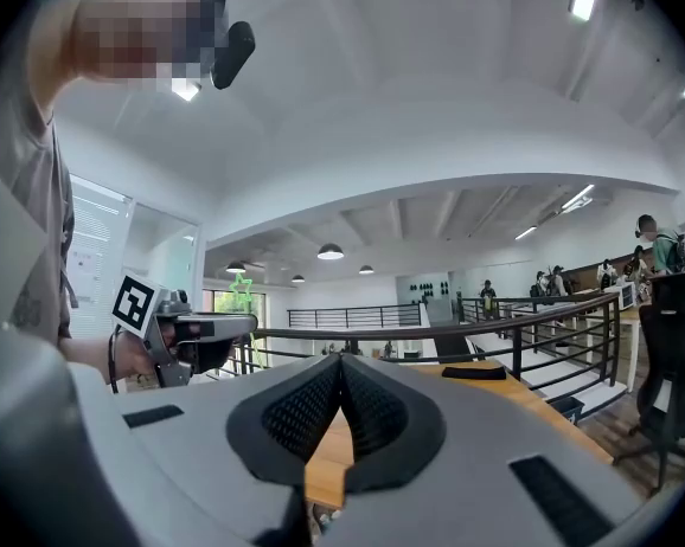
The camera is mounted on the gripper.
Question: Which is further into the scene, the spot at (298, 162) or the spot at (491, 342)?
Answer: the spot at (491, 342)

Question: What distance is the spot at (269, 274) from the camera at (meters)?
Answer: roughly 5.40 m

Question: Is it the spot at (466, 177) or the spot at (191, 280) that's farther from the camera?
Answer: the spot at (191, 280)

Question: Determine whether the spot at (381, 223) is located at a distance greater than 3 m from the camera.
Answer: yes

